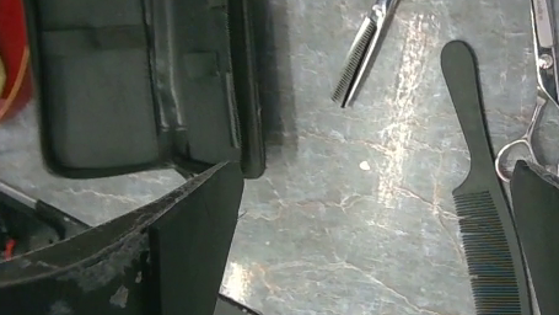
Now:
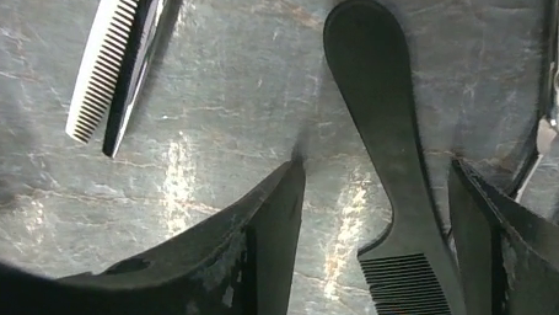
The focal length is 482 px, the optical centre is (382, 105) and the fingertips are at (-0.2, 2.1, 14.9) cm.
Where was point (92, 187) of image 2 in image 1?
[331, 132]
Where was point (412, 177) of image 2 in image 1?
[479, 133]
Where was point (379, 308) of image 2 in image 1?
[463, 235]
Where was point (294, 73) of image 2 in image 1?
[425, 69]
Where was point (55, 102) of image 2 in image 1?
[328, 85]
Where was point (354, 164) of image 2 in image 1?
[451, 120]
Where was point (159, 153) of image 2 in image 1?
[362, 112]
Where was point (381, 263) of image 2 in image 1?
[465, 198]
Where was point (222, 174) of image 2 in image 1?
[387, 124]
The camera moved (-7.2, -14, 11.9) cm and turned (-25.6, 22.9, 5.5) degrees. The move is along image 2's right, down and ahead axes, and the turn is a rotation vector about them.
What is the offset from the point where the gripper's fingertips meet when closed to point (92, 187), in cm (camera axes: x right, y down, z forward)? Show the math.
Match in image 1: (331, 132)
Lens distortion: small
With the camera's turn undone = (331, 132) rotated by (25.6, -22.9, -5.5) degrees = (89, -92)
Shift in y = -92 − 187 = -279 px
Pixels from centre = -92 − 105 = -197 px
Depth = (focal length × move down − pixels from centre × move ahead) ÷ shift = (482 × (-14) − (-197) × 11.9) ÷ (-279) = (-6748 − (-2344.3)) ÷ (-279) = -4403.7 ÷ (-279) = 15.8 cm
Right of the camera = (x − centre x) × depth ÷ focal length = (92 − 382) × 15.8 ÷ 482 = -9.5 cm
Down from the camera = (y − centre y) × depth ÷ focal length = (187 − 105) × 15.8 ÷ 482 = 2.7 cm
Offset = (right, down, depth) − fingertips = (-9.5, 2.7, 15.8) − (-0.2, 2.1, 14.9) = (-9.3, 0.6, 0.9) cm
Would closing now pinch that exact spot? no
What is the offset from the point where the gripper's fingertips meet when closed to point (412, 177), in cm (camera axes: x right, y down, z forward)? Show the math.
Match in image 1: (479, 133)
Lens distortion: small
With the camera's turn undone = (479, 133) rotated by (25.6, -22.9, -5.5) degrees = (272, -96)
Shift in y = -96 − 177 = -273 px
Pixels from centre = -96 − 105 = -201 px
Depth = (focal length × move down − pixels from centre × move ahead) ÷ shift = (482 × (-14) − (-201) × 11.9) ÷ (-273) = (-6748 − (-2391.9)) ÷ (-273) = -4356.1 ÷ (-273) = 16.0 cm
Right of the camera = (x − centre x) × depth ÷ focal length = (412 − 382) × 16.0 ÷ 482 = 1.0 cm
Down from the camera = (y − centre y) × depth ÷ focal length = (177 − 105) × 16.0 ÷ 482 = 2.4 cm
Offset = (right, down, depth) − fingertips = (1.0, 2.4, 16.0) − (-0.2, 2.1, 14.9) = (1.2, 0.3, 1.1) cm
Would closing now pinch that exact spot? maybe
